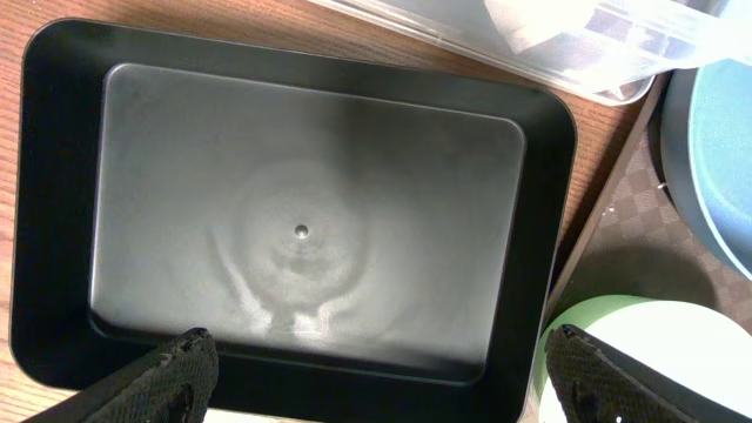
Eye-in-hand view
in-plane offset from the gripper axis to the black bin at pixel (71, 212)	17 cm left, 2 cm down.
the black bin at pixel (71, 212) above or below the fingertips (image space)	Above.
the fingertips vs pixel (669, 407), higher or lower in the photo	Higher.
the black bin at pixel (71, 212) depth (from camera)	21 cm.
